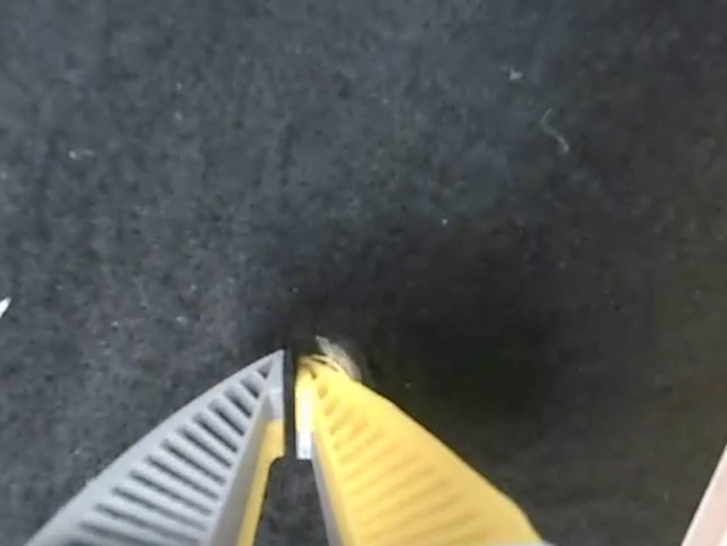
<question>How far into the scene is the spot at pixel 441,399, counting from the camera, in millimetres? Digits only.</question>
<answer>120</answer>
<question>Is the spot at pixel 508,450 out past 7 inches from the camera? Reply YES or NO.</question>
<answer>NO</answer>
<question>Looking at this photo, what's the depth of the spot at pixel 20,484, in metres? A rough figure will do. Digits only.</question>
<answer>0.12</answer>
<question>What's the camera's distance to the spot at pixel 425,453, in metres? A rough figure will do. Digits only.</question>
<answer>0.10</answer>
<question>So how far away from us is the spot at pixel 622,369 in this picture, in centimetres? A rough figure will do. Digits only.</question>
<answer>12</answer>
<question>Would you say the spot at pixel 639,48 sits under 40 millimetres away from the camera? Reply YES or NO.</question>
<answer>NO</answer>
